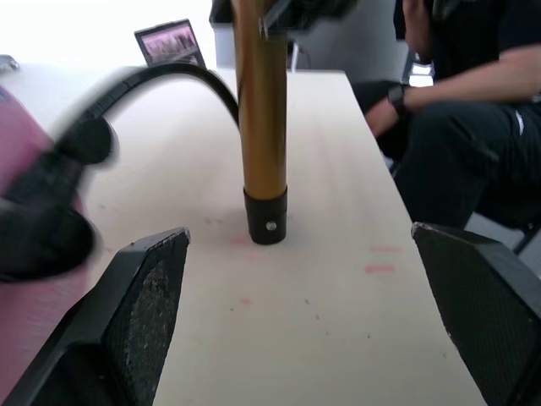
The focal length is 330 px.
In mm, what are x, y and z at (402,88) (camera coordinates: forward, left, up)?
(845, -330, 292)

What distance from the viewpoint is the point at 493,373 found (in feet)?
0.221

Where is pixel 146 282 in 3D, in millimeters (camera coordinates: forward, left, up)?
(70, 27, -17)

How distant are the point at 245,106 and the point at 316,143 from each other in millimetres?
208

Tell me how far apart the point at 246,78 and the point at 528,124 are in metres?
0.713

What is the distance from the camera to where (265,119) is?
0.184 meters

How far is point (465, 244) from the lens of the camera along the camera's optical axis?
0.252 feet

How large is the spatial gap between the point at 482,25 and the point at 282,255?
0.895 m

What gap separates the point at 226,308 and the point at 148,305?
12.8 centimetres

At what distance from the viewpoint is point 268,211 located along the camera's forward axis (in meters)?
0.220

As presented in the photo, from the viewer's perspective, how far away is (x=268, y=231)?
0.230m

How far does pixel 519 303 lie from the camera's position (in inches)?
2.37

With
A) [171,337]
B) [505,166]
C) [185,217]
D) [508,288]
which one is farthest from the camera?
[505,166]

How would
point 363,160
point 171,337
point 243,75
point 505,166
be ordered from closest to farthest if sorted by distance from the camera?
1. point 171,337
2. point 243,75
3. point 363,160
4. point 505,166

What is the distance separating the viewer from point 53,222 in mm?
99

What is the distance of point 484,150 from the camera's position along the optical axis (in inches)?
25.10

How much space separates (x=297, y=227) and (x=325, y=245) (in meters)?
0.028

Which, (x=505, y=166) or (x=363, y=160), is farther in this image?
(x=505, y=166)

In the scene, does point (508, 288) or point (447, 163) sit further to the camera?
point (447, 163)

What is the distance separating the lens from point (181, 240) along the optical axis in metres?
0.096

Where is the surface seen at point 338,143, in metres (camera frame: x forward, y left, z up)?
(0.381, -0.075, 0.068)

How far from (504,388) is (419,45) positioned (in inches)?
39.69

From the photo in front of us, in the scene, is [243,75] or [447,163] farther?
[447,163]
